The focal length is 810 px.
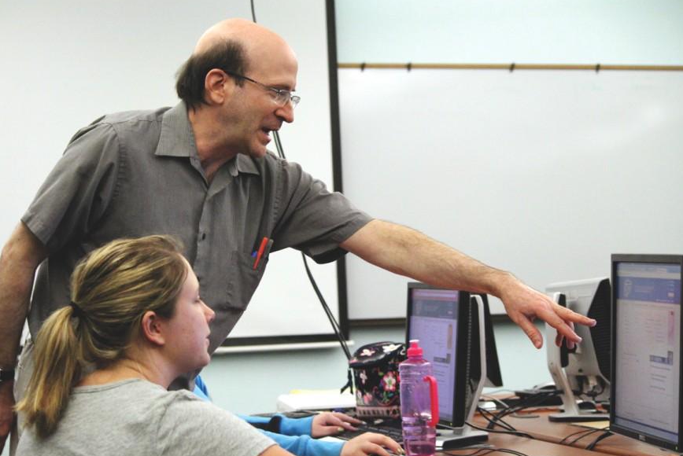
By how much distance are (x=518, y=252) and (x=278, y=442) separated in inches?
98.5

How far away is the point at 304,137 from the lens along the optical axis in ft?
12.5

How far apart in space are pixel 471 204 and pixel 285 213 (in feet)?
6.70

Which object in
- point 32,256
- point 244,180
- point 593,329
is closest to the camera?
point 32,256

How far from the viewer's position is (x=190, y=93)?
200cm

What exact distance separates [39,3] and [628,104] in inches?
116

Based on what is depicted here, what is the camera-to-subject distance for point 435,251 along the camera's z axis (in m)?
1.98

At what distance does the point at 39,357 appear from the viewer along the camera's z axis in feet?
4.27

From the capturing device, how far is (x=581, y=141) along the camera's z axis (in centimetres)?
417

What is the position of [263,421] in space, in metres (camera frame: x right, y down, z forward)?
(-0.21, 0.53, 2.19)

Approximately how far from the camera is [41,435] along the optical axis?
1224 mm

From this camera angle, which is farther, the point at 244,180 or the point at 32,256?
the point at 244,180

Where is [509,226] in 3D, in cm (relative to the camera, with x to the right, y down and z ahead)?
(84, -1, 405)

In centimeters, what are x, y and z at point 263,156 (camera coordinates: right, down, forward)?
(-20, -18, 204)

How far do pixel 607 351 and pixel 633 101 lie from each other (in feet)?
7.03

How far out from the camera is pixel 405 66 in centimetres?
404

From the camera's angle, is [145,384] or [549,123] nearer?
[145,384]

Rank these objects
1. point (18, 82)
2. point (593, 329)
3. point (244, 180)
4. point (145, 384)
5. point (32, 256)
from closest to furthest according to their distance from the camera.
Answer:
point (145, 384)
point (32, 256)
point (244, 180)
point (593, 329)
point (18, 82)

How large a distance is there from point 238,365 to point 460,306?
72.0 inches

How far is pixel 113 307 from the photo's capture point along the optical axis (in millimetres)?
1306

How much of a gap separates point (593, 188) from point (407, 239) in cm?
239

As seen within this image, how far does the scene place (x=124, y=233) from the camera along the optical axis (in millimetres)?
1827

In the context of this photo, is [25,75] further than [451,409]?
Yes
